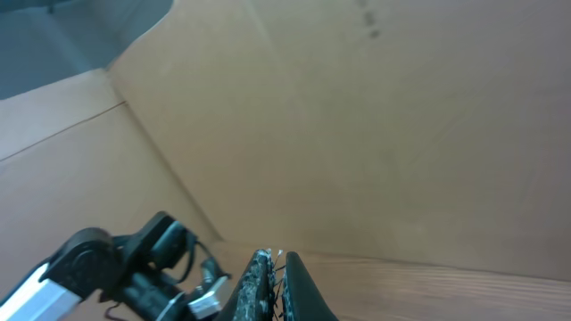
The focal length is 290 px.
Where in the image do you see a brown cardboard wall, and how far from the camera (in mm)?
(358, 116), 533 mm

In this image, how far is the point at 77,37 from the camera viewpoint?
1166mm

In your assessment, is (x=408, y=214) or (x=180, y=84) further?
(x=180, y=84)

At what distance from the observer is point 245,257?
40.29 inches

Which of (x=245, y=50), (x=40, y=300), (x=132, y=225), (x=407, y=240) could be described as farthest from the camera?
(x=132, y=225)

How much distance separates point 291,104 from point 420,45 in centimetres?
26.6

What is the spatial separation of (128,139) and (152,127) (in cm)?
15.4

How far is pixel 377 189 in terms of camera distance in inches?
23.90

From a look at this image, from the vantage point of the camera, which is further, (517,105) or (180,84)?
(180,84)

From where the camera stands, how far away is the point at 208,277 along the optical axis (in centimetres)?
36.7

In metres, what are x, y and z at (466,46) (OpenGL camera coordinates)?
(0.246, 0.151, -0.385)

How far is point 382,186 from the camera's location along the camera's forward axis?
59.7cm

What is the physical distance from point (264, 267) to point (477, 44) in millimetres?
434

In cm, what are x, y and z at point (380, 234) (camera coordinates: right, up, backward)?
(22.9, -17.9, -67.8)

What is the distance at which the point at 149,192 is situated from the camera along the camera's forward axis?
3.620 ft

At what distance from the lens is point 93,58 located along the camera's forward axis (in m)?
1.18

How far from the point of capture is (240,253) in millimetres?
1064

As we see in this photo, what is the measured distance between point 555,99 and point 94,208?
117.6 centimetres
